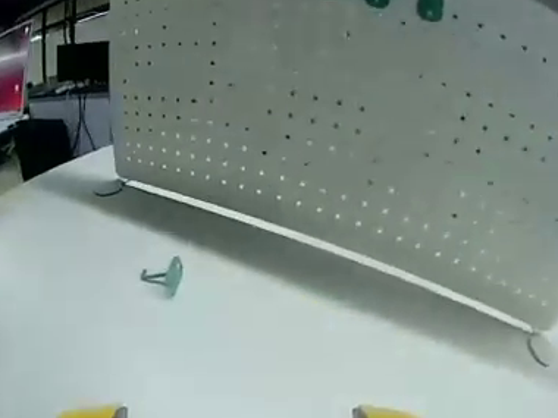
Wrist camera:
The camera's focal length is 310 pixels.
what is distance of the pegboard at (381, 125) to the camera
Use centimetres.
It's about 30.5 cm away.
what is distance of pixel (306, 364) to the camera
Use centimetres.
It's about 23.0 cm away.
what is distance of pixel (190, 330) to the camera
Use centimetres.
It's about 24.2 cm away.
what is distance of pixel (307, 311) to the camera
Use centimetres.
It's about 28.5 cm away.
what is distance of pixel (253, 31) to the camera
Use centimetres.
It's about 31.0 cm away.
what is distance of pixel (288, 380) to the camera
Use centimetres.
It's about 21.4 cm away.
